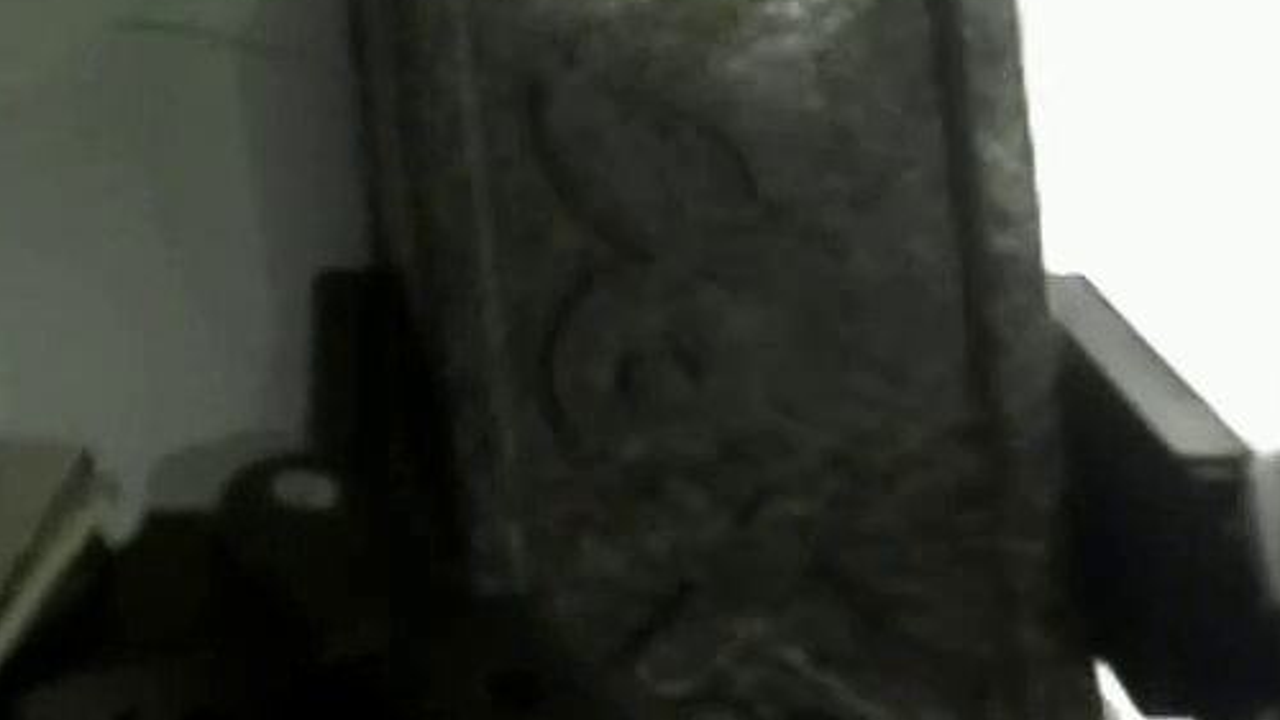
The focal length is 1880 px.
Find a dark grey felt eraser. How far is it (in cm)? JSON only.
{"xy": [702, 178], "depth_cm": 14.7}
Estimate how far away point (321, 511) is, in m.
0.12
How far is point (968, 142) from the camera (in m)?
0.15
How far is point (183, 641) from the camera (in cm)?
11.5
